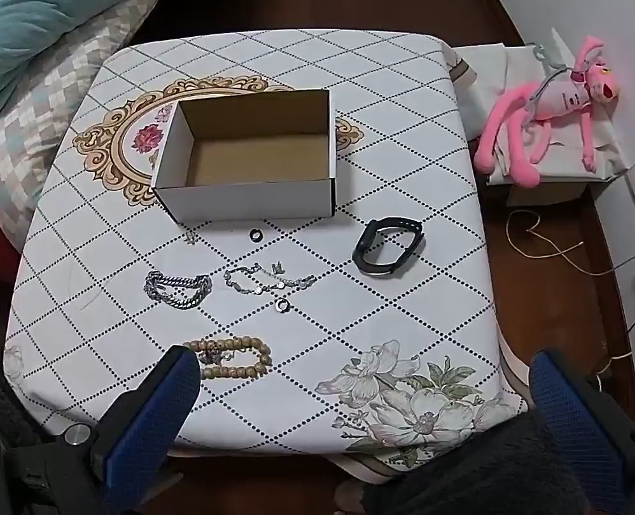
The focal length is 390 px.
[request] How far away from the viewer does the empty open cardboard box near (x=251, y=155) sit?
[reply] 0.449 m
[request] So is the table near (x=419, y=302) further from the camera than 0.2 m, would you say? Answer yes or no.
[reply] Yes
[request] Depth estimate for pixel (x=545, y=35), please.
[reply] 0.906 m
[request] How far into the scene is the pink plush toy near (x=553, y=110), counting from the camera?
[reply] 0.734 m
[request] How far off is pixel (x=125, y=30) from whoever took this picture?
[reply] 0.625 m
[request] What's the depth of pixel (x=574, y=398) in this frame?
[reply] 0.074 m
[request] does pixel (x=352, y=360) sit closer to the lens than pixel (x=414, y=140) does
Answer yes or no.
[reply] Yes
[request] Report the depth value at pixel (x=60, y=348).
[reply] 0.367 m
